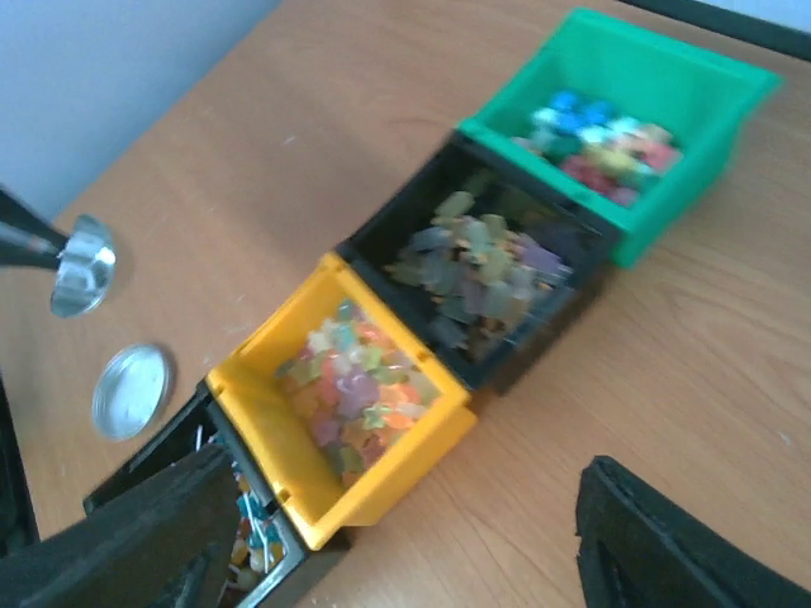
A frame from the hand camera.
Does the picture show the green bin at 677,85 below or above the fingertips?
above

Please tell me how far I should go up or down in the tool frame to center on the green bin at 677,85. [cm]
up 6.1 centimeters

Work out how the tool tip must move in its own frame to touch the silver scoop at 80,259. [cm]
left 21.8 centimeters, down 4.1 centimeters and forward 22.7 centimeters

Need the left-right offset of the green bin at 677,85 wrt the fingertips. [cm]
right 16.8 centimeters

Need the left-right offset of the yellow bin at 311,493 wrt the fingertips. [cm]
left 6.0 centimeters

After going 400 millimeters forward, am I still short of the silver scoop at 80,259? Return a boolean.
false

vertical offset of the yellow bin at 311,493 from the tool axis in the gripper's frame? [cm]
down 15.5 centimeters

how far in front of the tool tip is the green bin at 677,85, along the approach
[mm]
276 millimeters

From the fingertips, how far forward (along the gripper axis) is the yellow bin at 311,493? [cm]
14.1 centimeters

